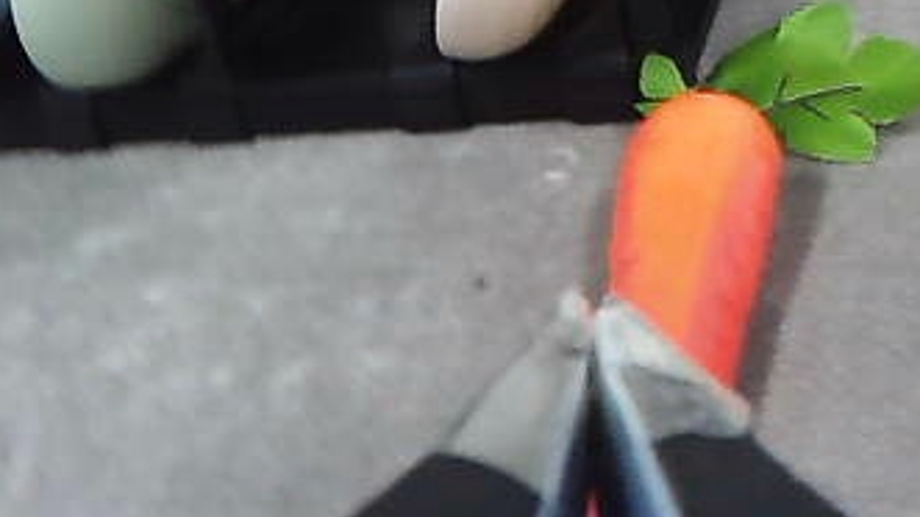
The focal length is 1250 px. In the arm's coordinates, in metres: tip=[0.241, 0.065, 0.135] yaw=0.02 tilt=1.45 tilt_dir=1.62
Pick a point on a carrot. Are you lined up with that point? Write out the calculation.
Carrot: pixel (699, 220)
Spot straight below the gripper: below the picture
Error right in the picture ≈ 0.008 m
Error up in the picture ≈ 0.144 m
Picture right, in the arm's axes = (cos(yaw), sin(yaw)) = (cos(0.02), sin(0.02)) = (1.000, 0.020)
Picture up, in the arm's axes = (-sin(yaw), cos(yaw)) = (-0.020, 1.000)
Move = error right × picture right + error up × picture up = 0.008 × (1.000, 0.020) + 0.144 × (-0.020, 1.000) = (0.005, 0.144) m
Goal = tip + move = (0.241, 0.065) + (0.005, 0.144) = (0.246, 0.209) m
Distance to move = √(0.005² + 0.144²) = 0.144 m
Lined up (within 0.02 m)? 0.144 ≥ 0.02, so no
